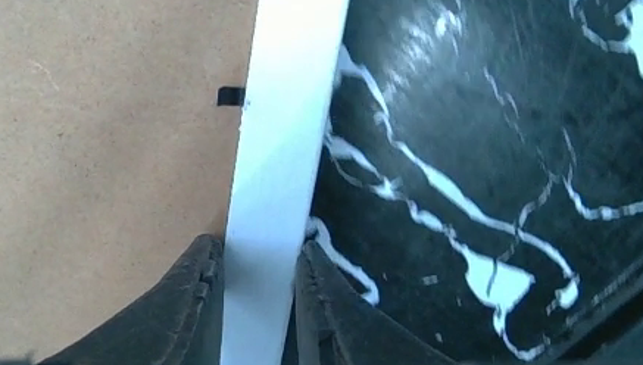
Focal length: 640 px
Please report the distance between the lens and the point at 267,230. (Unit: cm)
About 14 cm.

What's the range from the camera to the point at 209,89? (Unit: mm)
About 154 mm.

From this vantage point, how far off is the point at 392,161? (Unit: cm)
About 16 cm.

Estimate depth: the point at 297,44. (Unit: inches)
About 5 in.

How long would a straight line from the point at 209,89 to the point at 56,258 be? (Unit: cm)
About 6 cm.

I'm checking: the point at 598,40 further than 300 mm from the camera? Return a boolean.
False

